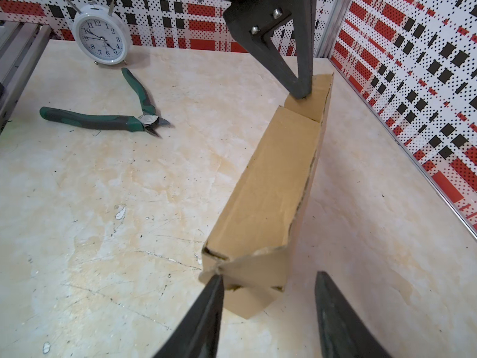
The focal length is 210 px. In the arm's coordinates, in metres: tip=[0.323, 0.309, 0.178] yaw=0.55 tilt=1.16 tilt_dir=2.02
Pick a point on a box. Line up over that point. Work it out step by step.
Box: at (271, 188)
Going straight down, the gripper lands at: (228, 322)
Error right in the picture ≈ 0.009 m
Error up in the picture ≈ 0.063 m
Picture right, in the arm's axes = (cos(yaw), sin(yaw)) = (cos(0.55), sin(0.55)) = (0.853, 0.523)
Picture up, in the arm's axes = (-sin(yaw), cos(yaw)) = (-0.523, 0.853)
Move = error right × picture right + error up × picture up = 0.009 × (0.853, 0.523) + 0.063 × (-0.523, 0.853) = (-0.025, 0.058) m
New position = tip + move = (0.323, 0.309) + (-0.025, 0.058) = (0.298, 0.367) m
Distance to move = √((-0.025)² + 0.058²) = 0.063 m
Lined up before the move (within 0.02 m)? 0.063 ≥ 0.02, so no
